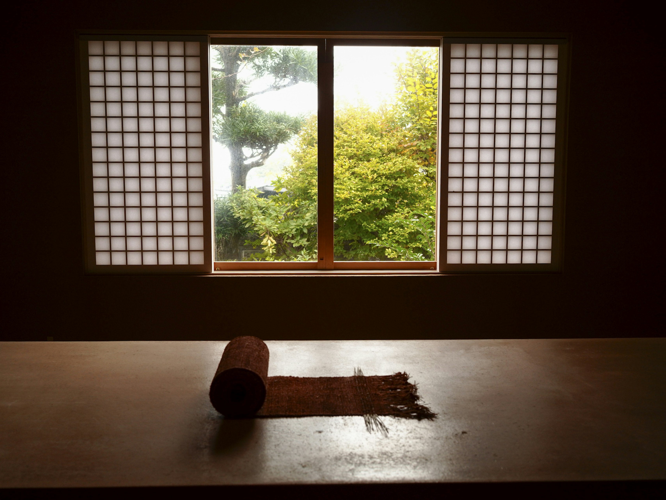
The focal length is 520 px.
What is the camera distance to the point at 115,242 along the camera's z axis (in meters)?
3.64

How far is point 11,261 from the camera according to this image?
3.51 meters

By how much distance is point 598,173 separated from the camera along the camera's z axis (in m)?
3.60

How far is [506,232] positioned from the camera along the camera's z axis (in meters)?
3.75

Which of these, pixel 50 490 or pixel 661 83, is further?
pixel 661 83

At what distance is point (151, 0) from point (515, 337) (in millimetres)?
3325

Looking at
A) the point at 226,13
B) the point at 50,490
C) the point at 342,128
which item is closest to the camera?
the point at 50,490

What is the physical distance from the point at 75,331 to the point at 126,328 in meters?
0.34

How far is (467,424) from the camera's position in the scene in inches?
53.1

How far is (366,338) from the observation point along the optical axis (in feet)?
11.9

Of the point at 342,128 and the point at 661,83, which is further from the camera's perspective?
the point at 342,128

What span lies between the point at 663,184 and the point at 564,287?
98cm

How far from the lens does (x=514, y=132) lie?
3.66 meters

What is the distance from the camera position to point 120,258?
365cm

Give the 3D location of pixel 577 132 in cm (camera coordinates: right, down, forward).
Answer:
(167, -80, 358)

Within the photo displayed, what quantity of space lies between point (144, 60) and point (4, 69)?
869 millimetres

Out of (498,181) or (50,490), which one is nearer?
(50,490)

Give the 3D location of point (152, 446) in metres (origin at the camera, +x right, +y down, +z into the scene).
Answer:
(-0.43, 0.46, 1.24)

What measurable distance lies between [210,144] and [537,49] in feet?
7.64

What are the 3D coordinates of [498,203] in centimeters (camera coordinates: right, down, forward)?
(118, -33, 373)

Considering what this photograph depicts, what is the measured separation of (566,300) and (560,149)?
41.3 inches

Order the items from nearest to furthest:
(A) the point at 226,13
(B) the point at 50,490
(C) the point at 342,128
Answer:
1. (B) the point at 50,490
2. (A) the point at 226,13
3. (C) the point at 342,128

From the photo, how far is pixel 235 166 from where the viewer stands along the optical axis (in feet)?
13.7
